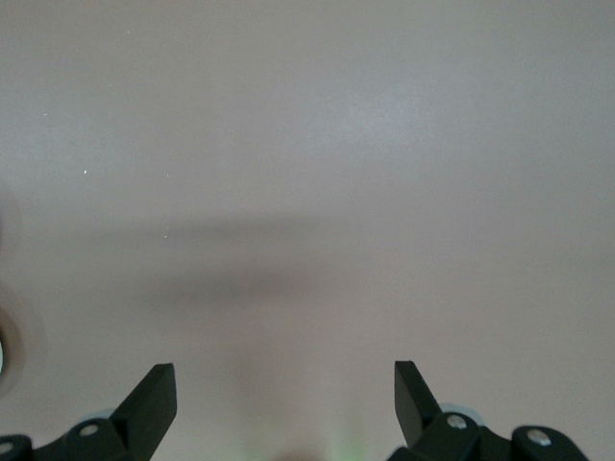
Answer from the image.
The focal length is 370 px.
**Question:** Tell me if point [532, 112] is beyond 20 cm from the camera. Reply YES or NO.
**Answer:** YES

**Question:** Quick one: depth of point [236, 253], in centimeters? Round it. Leave out the unit.
**Answer:** 60

**Question:** depth from camera for point [446, 354]
Use centimeters. Round it. Leave out the unit.
**Answer:** 63

**Question:** I'd like the distance from the camera to point [535, 187]. Use centimeters. Round it. Leave out the unit.
**Answer:** 57

**Question:** Report the depth value at point [517, 239]. Use centimeters. Round it. Leave out the unit.
**Answer:** 59

**Question:** How far apart, point to point, are point [517, 239] and point [293, 77], in centimeters? Round it. Leave out the unit.
**Answer:** 43

